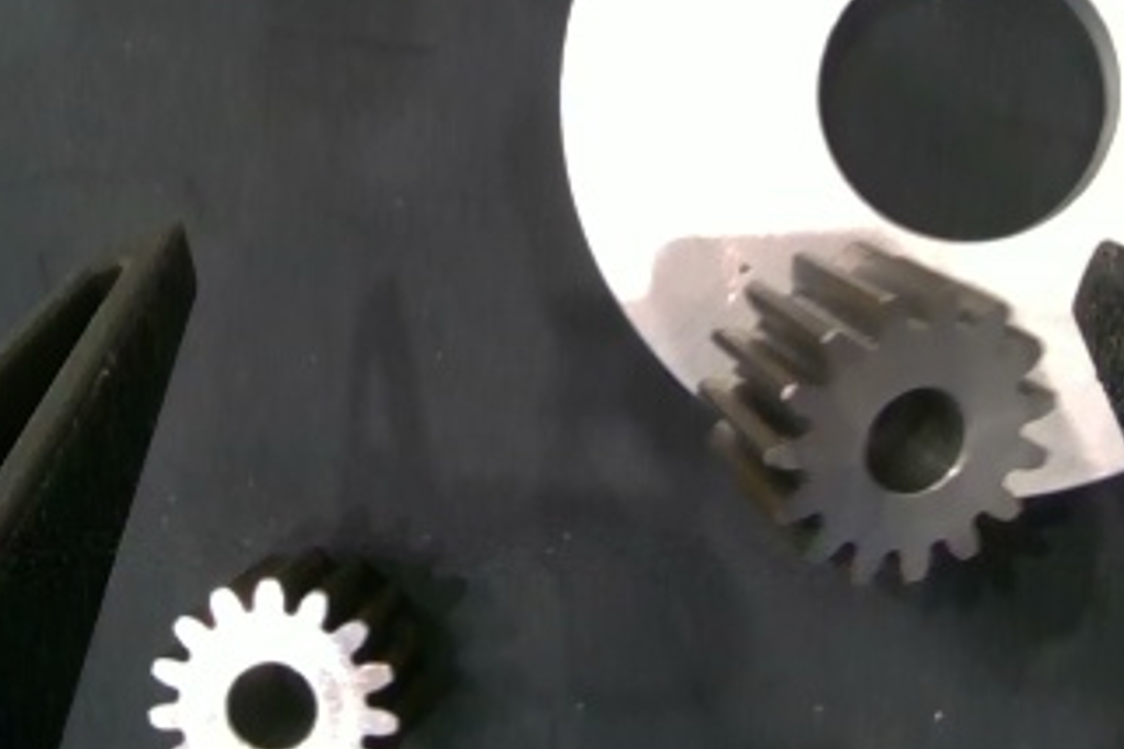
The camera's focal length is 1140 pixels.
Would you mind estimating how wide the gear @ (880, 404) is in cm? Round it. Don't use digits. Four centimetres
